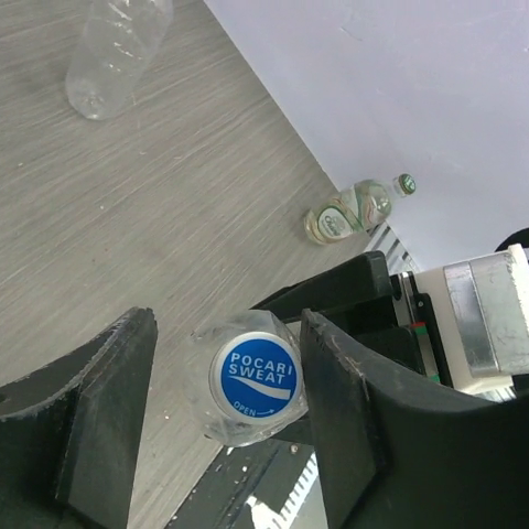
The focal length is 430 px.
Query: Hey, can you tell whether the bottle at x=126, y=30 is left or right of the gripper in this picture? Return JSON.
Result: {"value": "left"}
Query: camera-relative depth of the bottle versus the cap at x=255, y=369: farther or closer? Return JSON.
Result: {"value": "farther"}
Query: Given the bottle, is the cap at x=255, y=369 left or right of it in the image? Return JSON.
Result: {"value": "right"}
